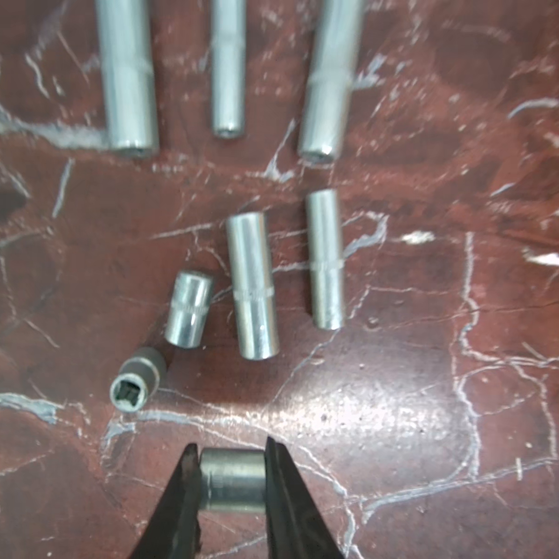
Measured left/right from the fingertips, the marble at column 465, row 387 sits 9.1 cm to the right.
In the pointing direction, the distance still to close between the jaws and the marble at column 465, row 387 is 2.9 cm.
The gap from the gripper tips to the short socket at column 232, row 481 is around 0.8 cm.
